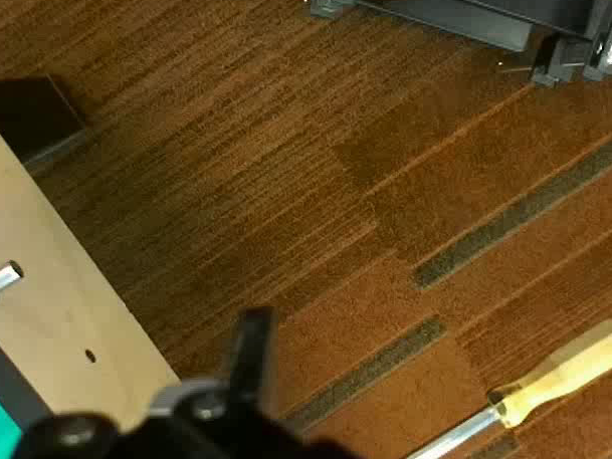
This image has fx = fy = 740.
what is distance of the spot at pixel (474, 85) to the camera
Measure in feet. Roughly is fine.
4 ft

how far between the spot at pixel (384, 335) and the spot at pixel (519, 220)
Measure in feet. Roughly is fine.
1 ft

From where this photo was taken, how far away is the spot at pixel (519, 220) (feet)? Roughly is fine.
5 ft

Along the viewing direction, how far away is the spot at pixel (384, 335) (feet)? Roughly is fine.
5 ft

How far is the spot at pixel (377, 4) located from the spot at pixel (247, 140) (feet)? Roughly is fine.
1 ft

